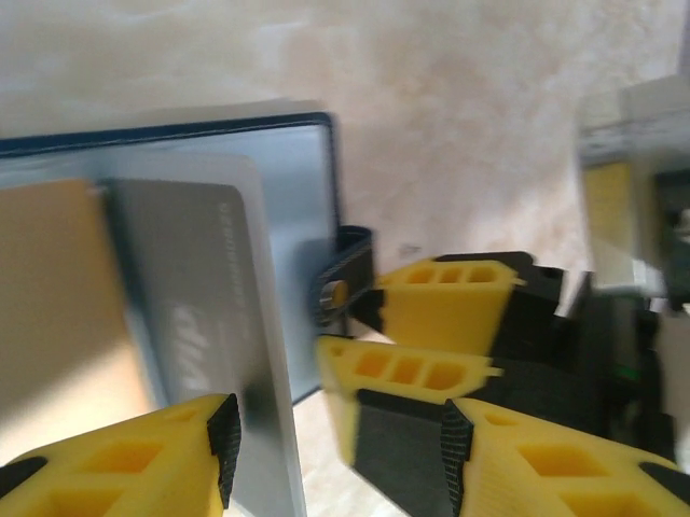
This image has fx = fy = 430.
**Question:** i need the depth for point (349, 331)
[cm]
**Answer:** 17.0 centimetres

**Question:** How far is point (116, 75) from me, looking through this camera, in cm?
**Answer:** 10.5 centimetres

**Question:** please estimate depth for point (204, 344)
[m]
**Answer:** 0.101 metres

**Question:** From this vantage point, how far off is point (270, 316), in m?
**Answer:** 0.085 metres

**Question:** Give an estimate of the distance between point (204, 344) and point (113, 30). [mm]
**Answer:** 80 millimetres

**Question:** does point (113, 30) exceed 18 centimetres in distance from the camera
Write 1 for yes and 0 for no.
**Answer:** 0

